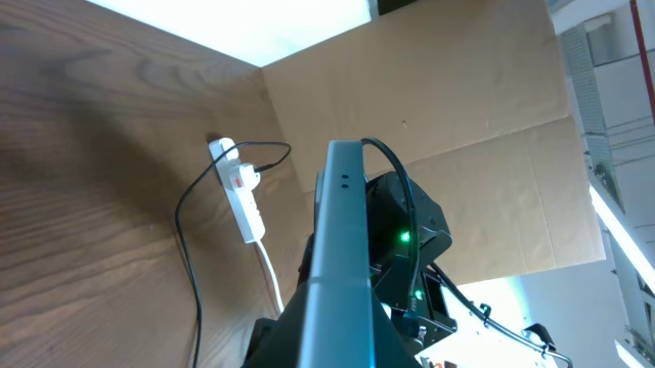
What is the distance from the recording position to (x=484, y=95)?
0.89m

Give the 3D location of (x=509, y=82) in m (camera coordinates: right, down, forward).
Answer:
(0.468, -0.269, 0.865)

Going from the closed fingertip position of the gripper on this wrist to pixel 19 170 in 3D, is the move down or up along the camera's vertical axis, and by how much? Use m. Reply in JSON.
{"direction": "up", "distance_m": 0.047}

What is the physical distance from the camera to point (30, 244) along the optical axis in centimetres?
29.1

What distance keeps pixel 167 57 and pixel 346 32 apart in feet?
1.75

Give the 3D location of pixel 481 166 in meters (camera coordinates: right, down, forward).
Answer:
(0.420, -0.052, 0.921)

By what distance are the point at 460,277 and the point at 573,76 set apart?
3.29m

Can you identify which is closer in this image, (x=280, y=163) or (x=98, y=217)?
(x=98, y=217)

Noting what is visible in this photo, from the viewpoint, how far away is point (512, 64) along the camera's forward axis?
856 millimetres

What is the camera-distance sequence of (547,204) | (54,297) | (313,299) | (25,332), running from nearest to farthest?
(313,299), (25,332), (54,297), (547,204)

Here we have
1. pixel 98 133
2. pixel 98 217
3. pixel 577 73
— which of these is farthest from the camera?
pixel 577 73

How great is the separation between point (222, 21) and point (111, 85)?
0.917 ft

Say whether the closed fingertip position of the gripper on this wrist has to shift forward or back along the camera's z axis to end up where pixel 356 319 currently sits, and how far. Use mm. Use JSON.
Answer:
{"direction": "back", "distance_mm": 26}

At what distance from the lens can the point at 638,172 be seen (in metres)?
2.94

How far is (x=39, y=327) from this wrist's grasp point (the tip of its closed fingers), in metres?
0.32

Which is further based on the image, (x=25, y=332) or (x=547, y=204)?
(x=547, y=204)

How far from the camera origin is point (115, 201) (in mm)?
388

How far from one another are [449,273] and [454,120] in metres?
0.45

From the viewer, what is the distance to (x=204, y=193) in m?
0.56

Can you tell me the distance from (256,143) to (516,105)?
2.241 feet

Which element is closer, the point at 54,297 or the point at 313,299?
the point at 313,299

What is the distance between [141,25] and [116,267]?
38.7 cm

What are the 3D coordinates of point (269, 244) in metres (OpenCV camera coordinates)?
(-0.134, 0.133, 0.738)

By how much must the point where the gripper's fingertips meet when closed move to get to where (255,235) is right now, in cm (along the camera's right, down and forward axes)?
(-14.3, 6.4, 54.3)

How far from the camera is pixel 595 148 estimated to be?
3191mm

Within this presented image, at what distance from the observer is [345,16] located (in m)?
0.83

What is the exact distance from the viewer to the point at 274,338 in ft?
0.21
